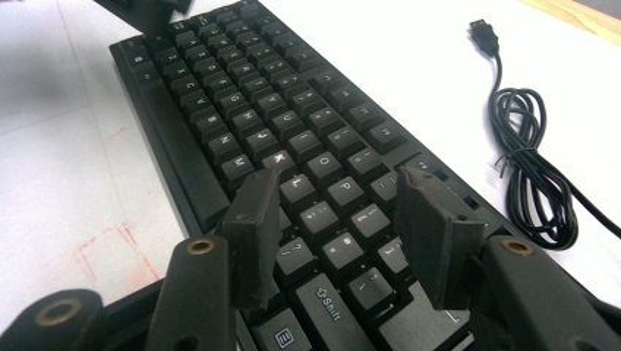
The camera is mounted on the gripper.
Q1. How far is the spot at column 235, row 176 from where the picture was taken (centimetres)? Answer in JSON.
A1. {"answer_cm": 16.1}

Q2. Which is the closer of the two, the spot at column 339, row 103 or the spot at column 485, row 44? Answer in JSON.
A2. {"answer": "spot at column 339, row 103"}

Q3. Estimate how far from the lens the spot at column 50, row 101 is. I need it in centimetres. Answer in JSON.
A3. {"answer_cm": 22.6}

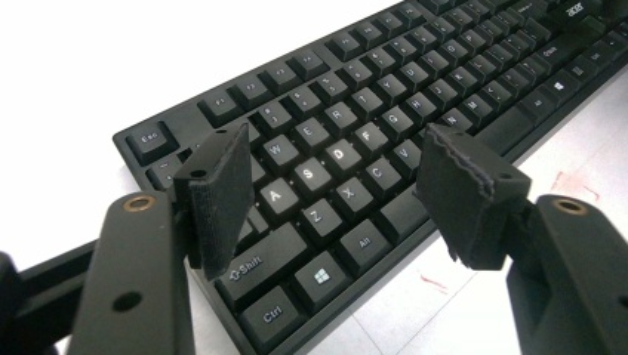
Q4. How far is the spot at column 59, row 303 from where the picture was taken (centimetres)? Answer in JSON.
A4. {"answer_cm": 6.3}

Q5. Which is the closer of the two, the spot at column 542, row 321 or the spot at column 178, row 160? Answer in JSON.
A5. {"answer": "spot at column 542, row 321"}

Q6. Estimate how far from the lens the spot at column 282, row 122 is. I need it in centimetres. Answer in JSON.
A6. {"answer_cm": 16.0}

